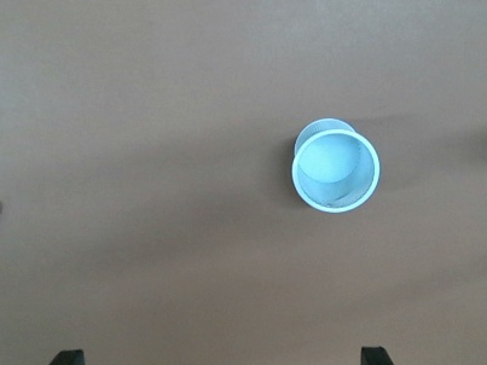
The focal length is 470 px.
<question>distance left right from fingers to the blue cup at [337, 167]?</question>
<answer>Looks like 0.116 m right.</answer>
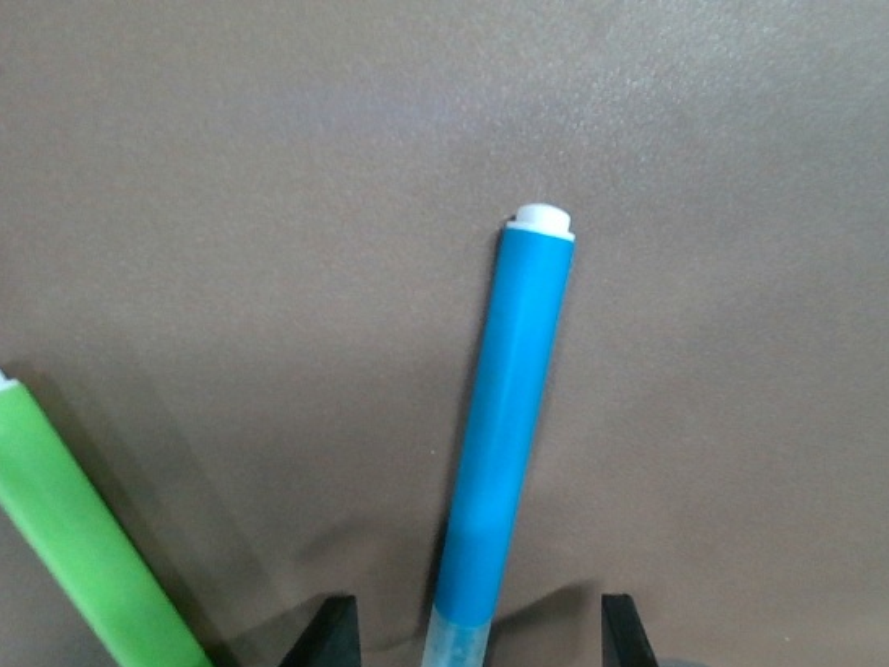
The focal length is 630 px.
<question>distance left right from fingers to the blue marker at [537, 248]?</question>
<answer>Looks like 0.014 m right.</answer>
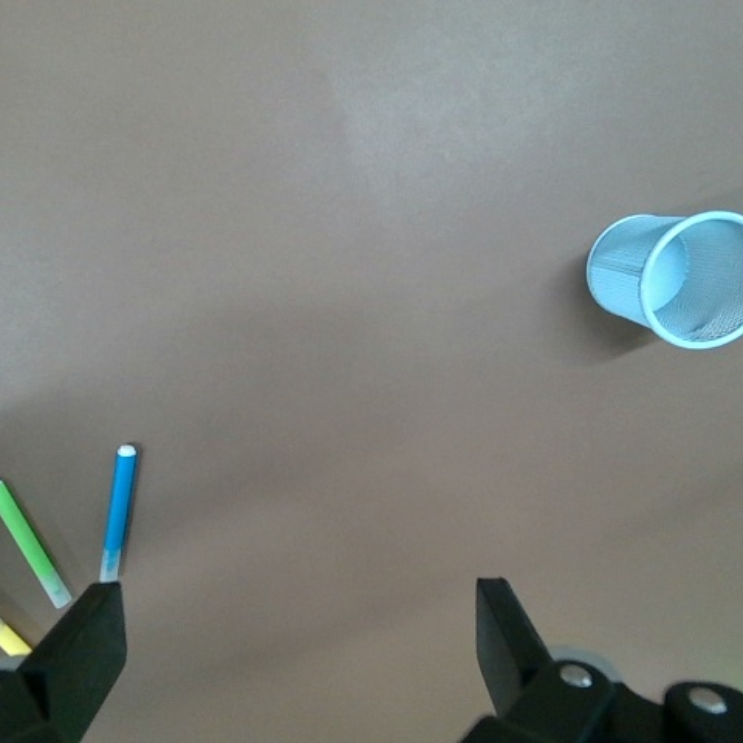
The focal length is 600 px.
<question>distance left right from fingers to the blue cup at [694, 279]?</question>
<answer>Looks like 0.291 m right.</answer>
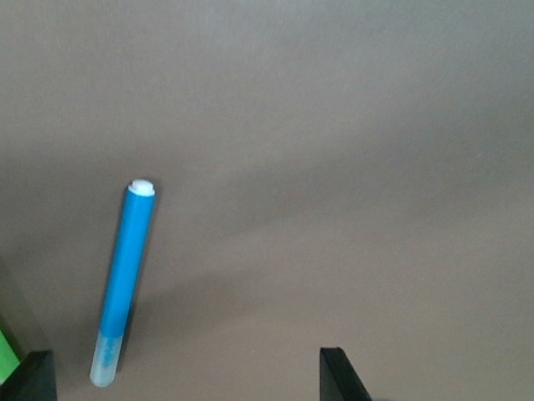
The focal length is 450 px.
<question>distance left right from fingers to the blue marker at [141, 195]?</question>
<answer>Looks like 0.031 m left.</answer>
